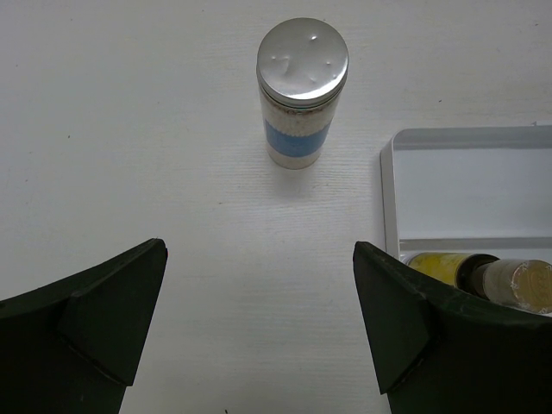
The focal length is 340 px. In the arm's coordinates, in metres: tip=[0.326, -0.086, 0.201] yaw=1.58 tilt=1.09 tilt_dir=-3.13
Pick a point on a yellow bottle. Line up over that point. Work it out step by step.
Yellow bottle: pixel (449, 268)
Going straight down, the gripper lands at: (266, 265)
Gap right in the picture ≈ 0.131 m
Gap up in the picture ≈ -0.006 m
Picture right, in the arm's axes = (cos(yaw), sin(yaw)) = (cos(1.58), sin(1.58)) = (-0.009, 1.000)
Picture up, in the arm's axes = (-sin(yaw), cos(yaw)) = (-1.000, -0.009)
Move = gap right · picture right + gap up · picture up = 0.131 · (-0.009, 1.000) + (-0.006) · (-1.000, -0.009) = (0.005, 0.131) m
New position = tip + move = (0.326, -0.086) + (0.005, 0.131) = (0.331, 0.045) m
Length of the move = √(0.005² + 0.131²) = 0.131 m
Already lined up (within 0.02 m)? 0.131 ≥ 0.02, so no
